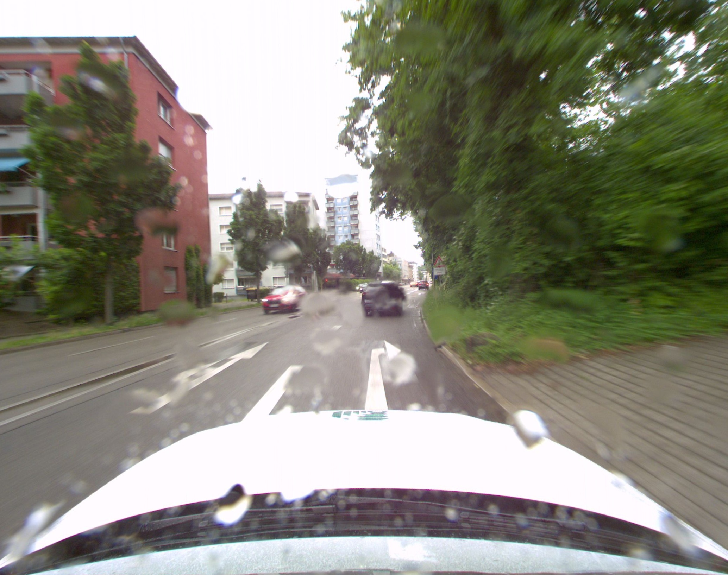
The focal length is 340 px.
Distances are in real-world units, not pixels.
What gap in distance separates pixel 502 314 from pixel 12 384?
29.4 feet

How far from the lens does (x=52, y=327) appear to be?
563 inches

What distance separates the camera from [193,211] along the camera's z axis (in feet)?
83.6

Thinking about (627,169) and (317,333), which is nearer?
(627,169)

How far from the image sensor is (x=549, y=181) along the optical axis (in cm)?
697

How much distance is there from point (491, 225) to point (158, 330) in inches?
502

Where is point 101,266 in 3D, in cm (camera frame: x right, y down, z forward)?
(-1247, -98, 1581)

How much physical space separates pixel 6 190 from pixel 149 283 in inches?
298

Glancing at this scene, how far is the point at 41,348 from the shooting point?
10294 millimetres

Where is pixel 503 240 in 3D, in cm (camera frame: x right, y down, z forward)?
(340, -114, 847)

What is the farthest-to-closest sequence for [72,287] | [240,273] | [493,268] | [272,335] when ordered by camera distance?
[240,273], [72,287], [272,335], [493,268]

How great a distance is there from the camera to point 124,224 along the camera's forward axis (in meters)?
14.5

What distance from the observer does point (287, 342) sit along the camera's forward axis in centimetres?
874

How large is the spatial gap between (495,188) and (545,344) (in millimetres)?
3531

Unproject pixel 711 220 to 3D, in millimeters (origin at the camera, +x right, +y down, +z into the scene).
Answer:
(5658, -1081, 5721)

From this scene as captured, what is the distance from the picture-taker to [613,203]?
6007 mm

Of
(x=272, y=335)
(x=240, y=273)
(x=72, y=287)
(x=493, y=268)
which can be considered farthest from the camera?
(x=240, y=273)

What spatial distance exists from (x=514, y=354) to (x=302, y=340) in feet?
17.2

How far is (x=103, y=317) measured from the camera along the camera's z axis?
16.9 m

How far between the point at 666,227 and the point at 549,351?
282 cm

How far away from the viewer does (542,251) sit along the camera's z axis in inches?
277

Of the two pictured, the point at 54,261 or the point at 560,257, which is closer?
the point at 560,257
